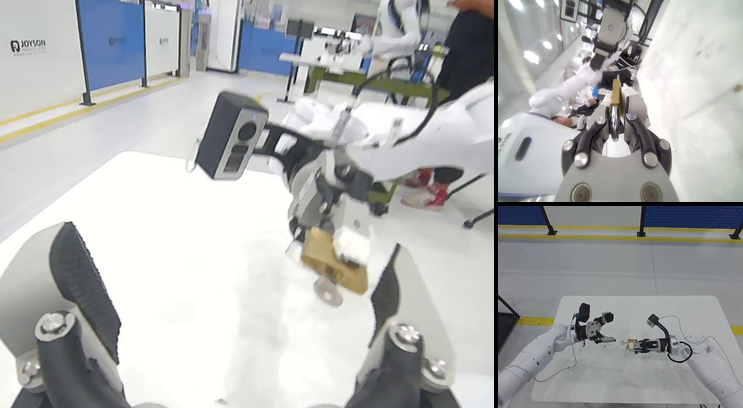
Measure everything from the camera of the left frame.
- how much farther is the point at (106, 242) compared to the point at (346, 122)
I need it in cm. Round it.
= 14
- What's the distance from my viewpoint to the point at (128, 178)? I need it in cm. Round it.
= 64
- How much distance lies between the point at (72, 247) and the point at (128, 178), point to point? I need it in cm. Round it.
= 57
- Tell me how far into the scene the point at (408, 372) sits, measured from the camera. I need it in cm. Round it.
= 7
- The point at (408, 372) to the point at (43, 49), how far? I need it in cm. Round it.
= 323
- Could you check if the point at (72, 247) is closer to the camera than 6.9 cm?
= No.
